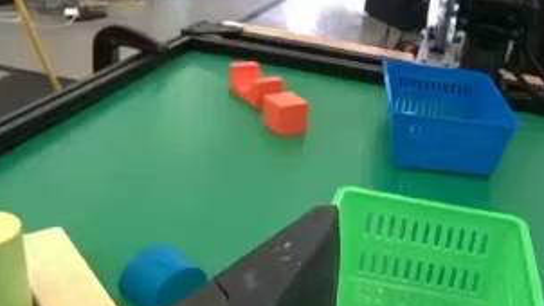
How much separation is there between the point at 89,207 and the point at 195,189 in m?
0.07

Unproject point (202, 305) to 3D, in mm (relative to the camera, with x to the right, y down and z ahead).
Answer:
(-8, 18, 72)

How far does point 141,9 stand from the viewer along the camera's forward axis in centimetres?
381.3

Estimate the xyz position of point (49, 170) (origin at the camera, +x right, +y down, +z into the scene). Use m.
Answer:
(-0.161, 0.012, 0.476)

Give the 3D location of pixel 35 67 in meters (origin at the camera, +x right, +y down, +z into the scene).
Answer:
(-1.102, -0.412, 3.043)

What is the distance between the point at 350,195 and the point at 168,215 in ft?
0.46

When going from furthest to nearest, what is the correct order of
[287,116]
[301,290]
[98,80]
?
[98,80] → [287,116] → [301,290]

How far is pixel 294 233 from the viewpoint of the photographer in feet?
0.31

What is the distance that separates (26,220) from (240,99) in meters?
0.27

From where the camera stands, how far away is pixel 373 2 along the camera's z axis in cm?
375.1

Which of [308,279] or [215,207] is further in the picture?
[215,207]

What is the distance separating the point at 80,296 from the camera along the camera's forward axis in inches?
12.73

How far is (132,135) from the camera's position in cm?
53.5

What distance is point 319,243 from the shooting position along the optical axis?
0.295 feet

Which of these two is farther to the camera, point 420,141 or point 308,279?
point 420,141

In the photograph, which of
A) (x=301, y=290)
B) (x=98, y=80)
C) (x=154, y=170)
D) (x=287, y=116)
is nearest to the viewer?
(x=301, y=290)

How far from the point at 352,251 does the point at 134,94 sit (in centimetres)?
33.9

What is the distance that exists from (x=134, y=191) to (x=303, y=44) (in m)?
0.38

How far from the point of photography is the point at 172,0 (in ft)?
13.24

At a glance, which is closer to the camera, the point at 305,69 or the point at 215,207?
the point at 215,207

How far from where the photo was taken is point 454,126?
0.47 m

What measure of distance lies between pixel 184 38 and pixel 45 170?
0.32m

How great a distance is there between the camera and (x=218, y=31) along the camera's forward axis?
78.3 cm
